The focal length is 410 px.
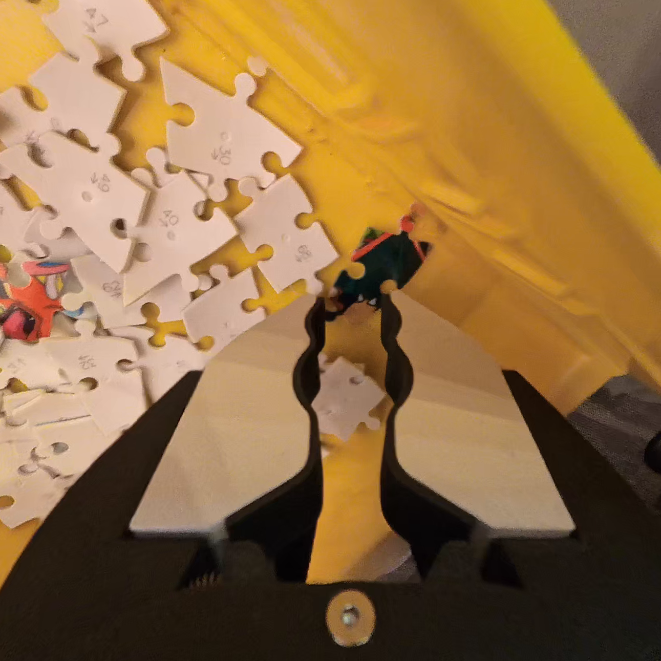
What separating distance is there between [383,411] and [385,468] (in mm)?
96

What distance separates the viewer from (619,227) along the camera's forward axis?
41mm

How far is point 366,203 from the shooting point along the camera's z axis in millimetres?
131

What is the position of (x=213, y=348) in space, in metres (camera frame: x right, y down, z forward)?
(-0.040, 0.006, 0.147)

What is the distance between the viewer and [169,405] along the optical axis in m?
0.09

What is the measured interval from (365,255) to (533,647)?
112 millimetres

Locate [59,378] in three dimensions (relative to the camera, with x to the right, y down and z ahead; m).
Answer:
(-0.093, 0.016, 0.149)

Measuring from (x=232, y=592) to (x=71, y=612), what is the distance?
22 mm

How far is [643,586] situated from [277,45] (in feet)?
0.31

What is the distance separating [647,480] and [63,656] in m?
1.72

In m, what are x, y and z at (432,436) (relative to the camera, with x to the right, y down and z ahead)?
(0.019, 0.020, 0.076)

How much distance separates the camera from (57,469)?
164 millimetres

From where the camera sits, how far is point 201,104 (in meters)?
0.11

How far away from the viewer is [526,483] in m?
0.07

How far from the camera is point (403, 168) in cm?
7.9

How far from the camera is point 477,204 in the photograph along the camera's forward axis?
2.53 inches

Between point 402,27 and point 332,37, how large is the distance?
0.01 meters

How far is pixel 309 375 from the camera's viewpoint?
100 mm
